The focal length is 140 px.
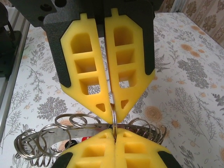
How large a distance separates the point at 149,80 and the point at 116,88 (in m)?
0.021

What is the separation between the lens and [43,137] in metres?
0.149

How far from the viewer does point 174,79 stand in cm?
39.3

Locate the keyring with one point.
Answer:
(89, 126)

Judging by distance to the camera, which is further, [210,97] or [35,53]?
[35,53]

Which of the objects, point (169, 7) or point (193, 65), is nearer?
point (193, 65)

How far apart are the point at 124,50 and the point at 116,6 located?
24 millimetres

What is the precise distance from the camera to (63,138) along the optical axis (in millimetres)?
165

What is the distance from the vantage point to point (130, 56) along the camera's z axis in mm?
84

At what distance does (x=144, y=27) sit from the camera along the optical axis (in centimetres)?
7.6

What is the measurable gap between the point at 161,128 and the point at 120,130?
0.794ft

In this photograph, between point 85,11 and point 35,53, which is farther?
point 35,53

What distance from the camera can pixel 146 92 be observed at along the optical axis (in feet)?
1.158

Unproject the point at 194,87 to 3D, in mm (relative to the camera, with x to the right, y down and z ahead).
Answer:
(229, 10, 380)

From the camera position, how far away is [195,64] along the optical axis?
0.443 metres

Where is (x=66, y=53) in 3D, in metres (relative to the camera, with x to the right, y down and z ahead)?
(-0.026, -0.017, 0.075)

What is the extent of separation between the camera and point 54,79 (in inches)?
13.78

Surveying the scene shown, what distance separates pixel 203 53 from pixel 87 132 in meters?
0.517
